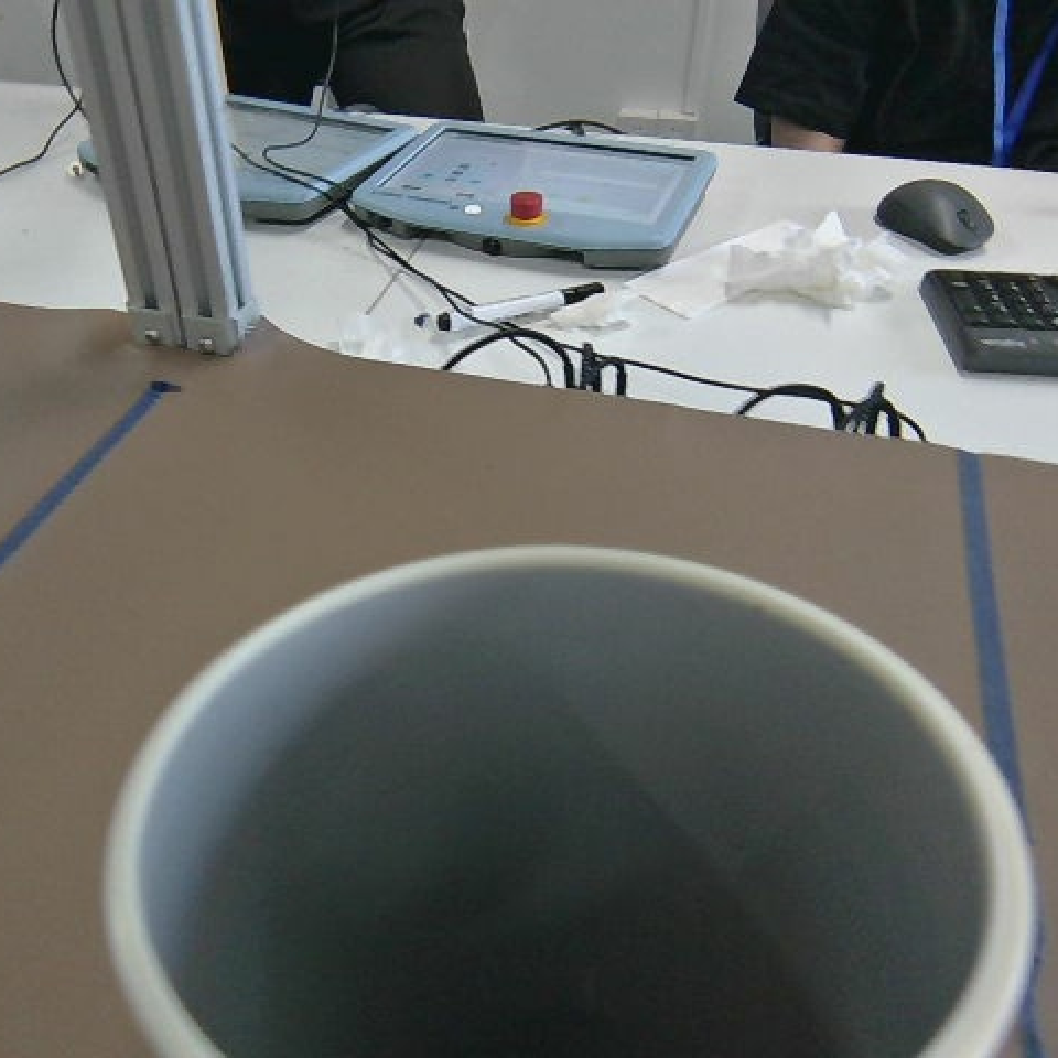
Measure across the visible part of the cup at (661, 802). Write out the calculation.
True span ≈ 8.8 cm
Opposite edges: (120, 802), (1012, 802)
Span in the image = 1012 − 120 = 892 px
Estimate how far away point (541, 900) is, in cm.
15.7
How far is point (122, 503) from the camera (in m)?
0.471
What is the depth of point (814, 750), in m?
0.123
